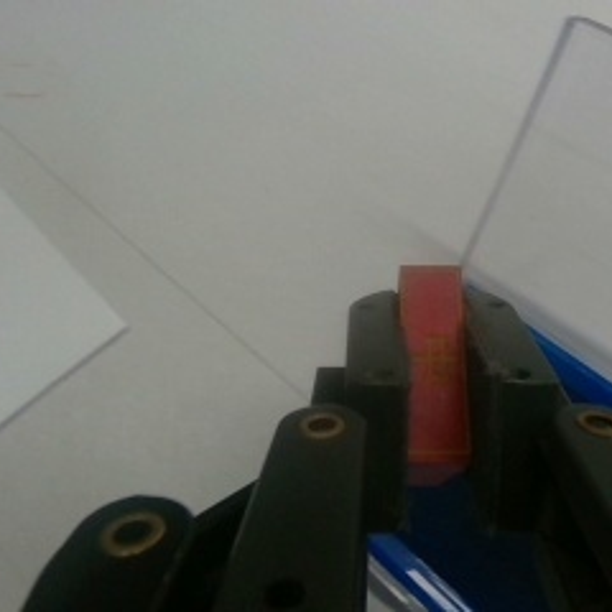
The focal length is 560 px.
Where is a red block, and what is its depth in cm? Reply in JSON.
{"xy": [432, 286], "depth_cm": 10.2}
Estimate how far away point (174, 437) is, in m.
0.175
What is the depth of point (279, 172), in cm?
23.3
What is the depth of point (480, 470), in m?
0.082
